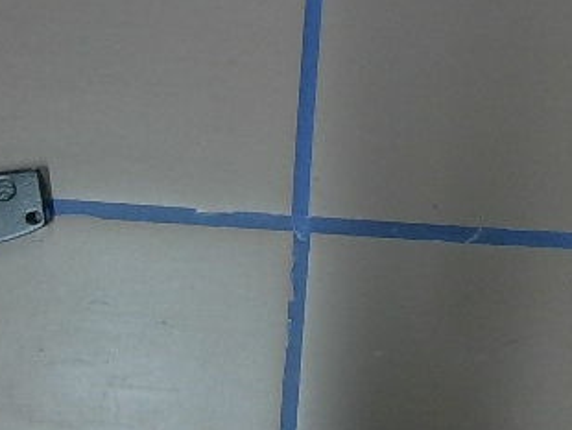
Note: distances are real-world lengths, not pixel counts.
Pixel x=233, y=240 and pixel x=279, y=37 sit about 0.123m from each other.
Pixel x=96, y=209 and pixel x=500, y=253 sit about 0.243m from each other.
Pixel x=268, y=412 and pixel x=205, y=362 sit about 0.048m from each other.
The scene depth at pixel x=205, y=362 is 0.512m.
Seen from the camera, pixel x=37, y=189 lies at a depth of 0.507m.
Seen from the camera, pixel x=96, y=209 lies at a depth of 0.515m.
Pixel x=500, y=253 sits 0.507m from the camera.
